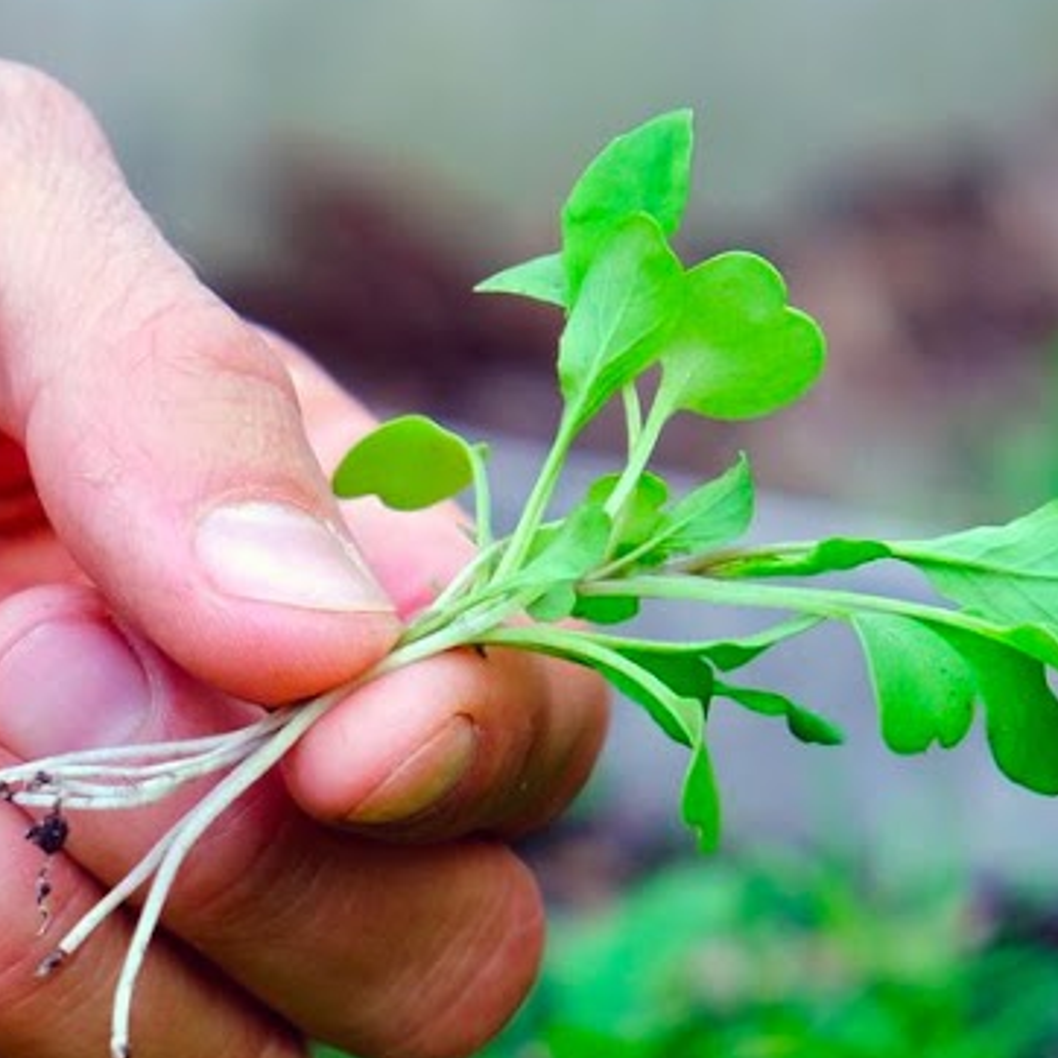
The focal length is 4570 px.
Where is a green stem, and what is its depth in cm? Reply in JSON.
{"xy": [787, 597], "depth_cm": 38.0}
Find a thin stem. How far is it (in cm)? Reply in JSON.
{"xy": [182, 851], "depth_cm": 40.2}
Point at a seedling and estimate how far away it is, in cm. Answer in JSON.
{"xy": [650, 553], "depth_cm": 38.7}
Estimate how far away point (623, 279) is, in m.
0.371
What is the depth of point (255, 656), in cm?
38.9
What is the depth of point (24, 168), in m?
0.413
